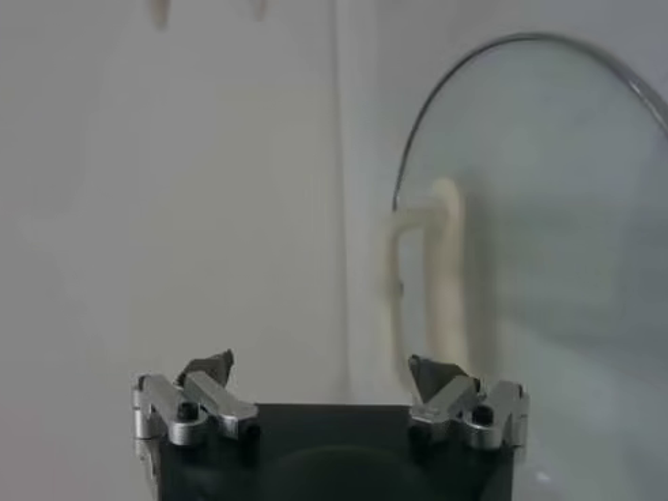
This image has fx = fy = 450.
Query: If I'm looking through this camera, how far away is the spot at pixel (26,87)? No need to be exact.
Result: 0.50 m
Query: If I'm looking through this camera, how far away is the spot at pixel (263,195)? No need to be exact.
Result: 0.57 m
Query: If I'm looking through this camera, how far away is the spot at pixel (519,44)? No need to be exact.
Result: 0.24 m
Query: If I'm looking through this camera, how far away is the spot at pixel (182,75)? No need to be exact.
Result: 0.53 m
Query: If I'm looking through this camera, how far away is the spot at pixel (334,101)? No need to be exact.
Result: 0.57 m
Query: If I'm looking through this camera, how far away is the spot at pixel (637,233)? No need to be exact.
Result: 0.18 m
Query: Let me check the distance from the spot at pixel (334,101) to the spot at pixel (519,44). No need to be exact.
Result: 0.35 m
